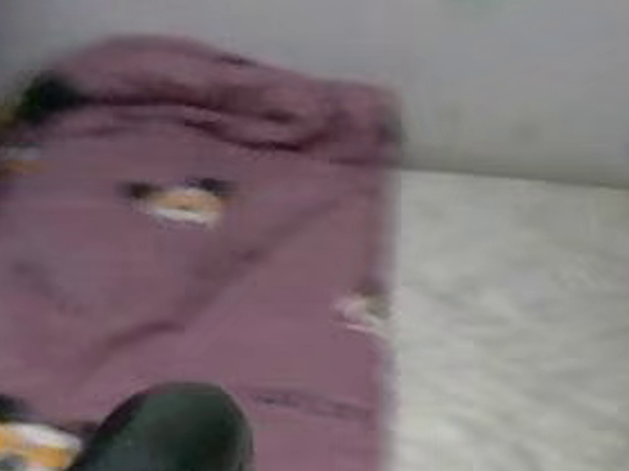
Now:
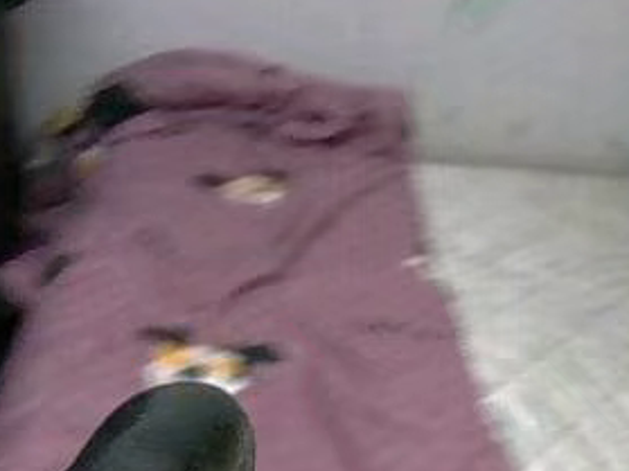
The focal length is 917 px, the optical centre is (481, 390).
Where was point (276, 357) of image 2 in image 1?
hidden
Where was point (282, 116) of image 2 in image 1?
[243, 114]
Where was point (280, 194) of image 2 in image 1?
[216, 212]
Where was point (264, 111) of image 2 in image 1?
[222, 109]
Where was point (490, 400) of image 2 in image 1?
out of view
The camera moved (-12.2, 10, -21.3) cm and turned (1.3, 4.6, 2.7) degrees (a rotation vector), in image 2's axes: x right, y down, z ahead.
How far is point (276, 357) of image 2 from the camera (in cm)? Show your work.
Same point in image 1: hidden, so can't triangulate
Depth ≈ 88.4 cm
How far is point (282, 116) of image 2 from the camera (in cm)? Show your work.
Same point in image 1: (243, 114)
Lens distortion: small
Corrected for the turn = (243, 114) rotated by (-1.3, -4.6, -2.7) degrees = (152, 143)
Disparity in x = 152 − 282 = -130 px
Pixels from centre = 152 − 481 = -329 px
Depth = (focal length × move right − pixels from centre × move ahead) ÷ disparity = (917 × (-12.2) − (-329) × (-21.3)) ÷ (-130) = (-11187.4 − 7007.7) ÷ (-130) = -18195.1 ÷ (-130) = 140.0 cm
